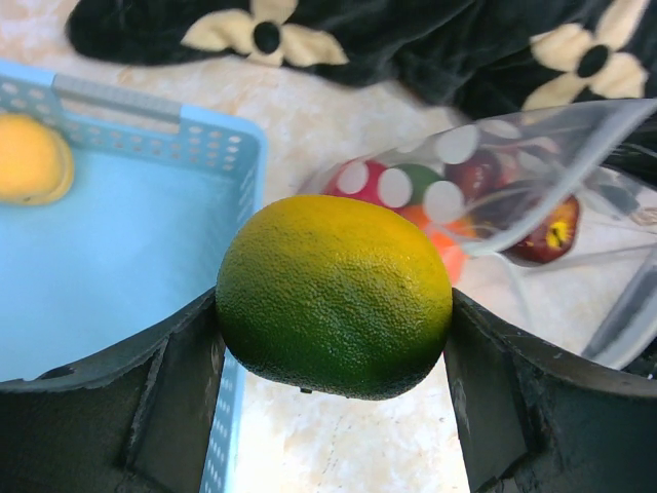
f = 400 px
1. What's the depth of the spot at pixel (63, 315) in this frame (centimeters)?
30.0 cm.
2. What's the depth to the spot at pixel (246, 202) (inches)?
Roughly 12.6 in.
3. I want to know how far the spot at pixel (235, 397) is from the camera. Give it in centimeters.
25.5 cm or so.
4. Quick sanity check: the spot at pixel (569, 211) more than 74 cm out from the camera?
No
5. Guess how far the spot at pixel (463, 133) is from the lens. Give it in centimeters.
Approximately 25.9 cm.
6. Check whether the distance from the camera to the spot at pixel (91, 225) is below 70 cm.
Yes
